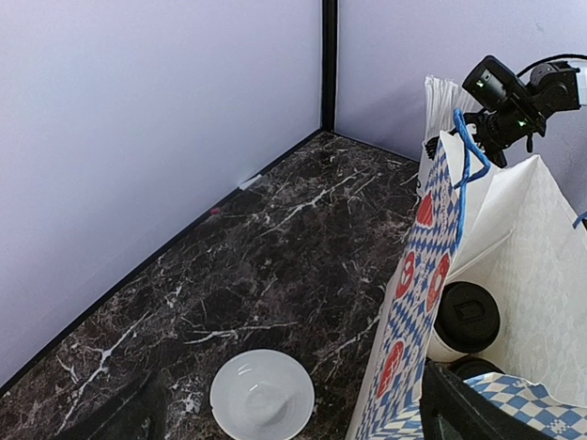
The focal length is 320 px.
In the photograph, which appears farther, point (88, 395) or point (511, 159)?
point (511, 159)

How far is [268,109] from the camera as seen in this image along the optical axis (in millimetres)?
700

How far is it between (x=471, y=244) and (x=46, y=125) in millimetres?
559

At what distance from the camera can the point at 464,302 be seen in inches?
12.40

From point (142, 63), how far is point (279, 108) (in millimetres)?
375

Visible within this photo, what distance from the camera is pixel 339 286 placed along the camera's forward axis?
50.3 cm

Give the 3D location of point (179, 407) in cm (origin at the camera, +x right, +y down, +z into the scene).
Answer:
(-14.9, 24.8, 35.9)

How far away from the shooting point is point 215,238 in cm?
58.5

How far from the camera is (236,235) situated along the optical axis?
1.931 feet

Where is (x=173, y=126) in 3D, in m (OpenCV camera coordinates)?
(-0.204, -0.159, 0.508)

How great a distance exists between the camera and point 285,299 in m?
0.487

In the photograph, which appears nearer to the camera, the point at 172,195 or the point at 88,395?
the point at 88,395

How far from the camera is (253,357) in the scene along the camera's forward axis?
0.358 meters

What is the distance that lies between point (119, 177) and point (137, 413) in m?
0.466

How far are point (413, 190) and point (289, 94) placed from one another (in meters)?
0.367

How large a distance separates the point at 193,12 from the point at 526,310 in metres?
0.622

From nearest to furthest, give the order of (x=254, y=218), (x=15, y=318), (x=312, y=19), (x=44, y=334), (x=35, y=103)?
1. (x=35, y=103)
2. (x=15, y=318)
3. (x=44, y=334)
4. (x=254, y=218)
5. (x=312, y=19)

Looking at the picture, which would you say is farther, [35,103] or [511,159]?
[511,159]

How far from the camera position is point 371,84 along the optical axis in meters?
0.786

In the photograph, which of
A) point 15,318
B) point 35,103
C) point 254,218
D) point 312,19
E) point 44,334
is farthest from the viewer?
point 312,19

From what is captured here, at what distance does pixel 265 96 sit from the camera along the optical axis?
675mm

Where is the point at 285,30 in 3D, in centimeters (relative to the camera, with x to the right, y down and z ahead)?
(-1.7, -42.0, 63.3)

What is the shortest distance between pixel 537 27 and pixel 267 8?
0.571 meters
